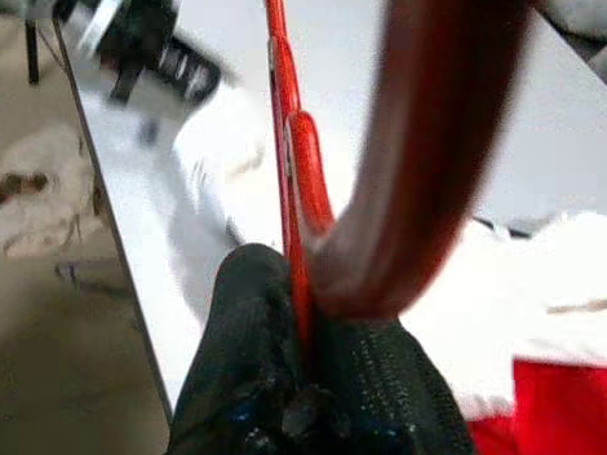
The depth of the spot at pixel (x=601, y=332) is 29.4 cm.
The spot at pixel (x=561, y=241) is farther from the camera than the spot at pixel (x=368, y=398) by 30.6 cm.
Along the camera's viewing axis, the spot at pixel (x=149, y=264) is 33.2 cm out.
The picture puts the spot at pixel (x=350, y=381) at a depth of 6.6 cm.
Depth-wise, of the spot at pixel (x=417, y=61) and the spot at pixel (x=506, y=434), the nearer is the spot at pixel (x=417, y=61).
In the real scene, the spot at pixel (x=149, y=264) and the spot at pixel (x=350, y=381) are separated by 28.7 cm, point to point.
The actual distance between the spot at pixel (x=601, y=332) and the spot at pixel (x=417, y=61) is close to 29.2 cm.
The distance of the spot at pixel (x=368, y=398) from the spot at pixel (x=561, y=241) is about 35.1 cm.
